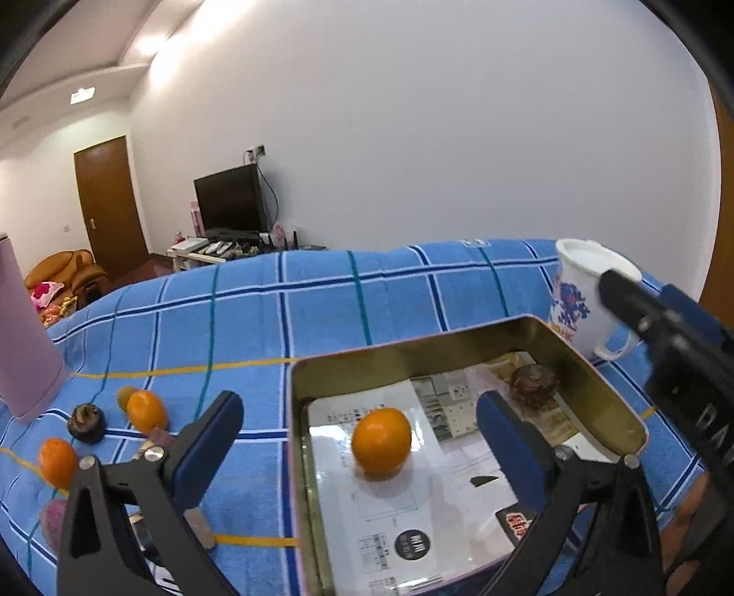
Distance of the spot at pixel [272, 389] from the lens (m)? approximately 0.220 m
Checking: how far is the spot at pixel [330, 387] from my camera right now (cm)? approximately 19.9 cm
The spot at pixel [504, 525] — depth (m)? approximately 0.108 m
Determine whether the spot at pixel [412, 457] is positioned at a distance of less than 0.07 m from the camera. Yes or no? no
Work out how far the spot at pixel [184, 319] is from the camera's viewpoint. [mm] approximately 264 mm
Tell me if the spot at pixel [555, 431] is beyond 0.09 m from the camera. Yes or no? yes
